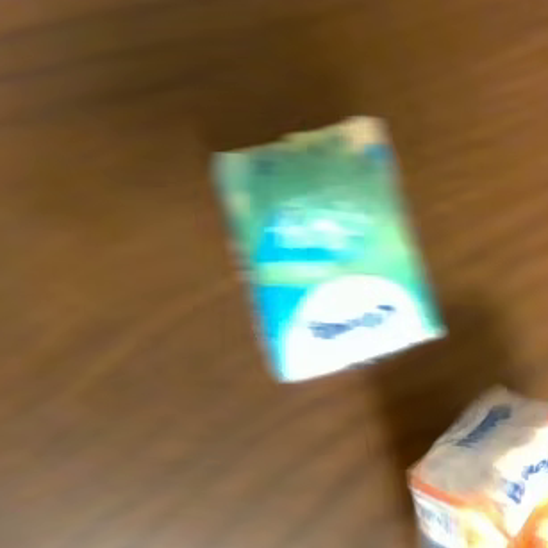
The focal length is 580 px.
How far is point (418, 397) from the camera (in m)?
0.212
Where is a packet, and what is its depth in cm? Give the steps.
Position in the image: (307, 186)
Endpoints: (293, 135), (360, 361)
Size in pixels = √((360 − 293)² + (361 − 135)²) = 236 px
Real size ≈ 7.3 cm
Depth = focal length × real size / size in pixels = 580 × 7.3 / 236 = 17.9 cm
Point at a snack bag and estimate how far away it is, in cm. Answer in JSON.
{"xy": [486, 477], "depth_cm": 17.7}
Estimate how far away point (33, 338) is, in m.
0.197
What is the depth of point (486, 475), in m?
0.178
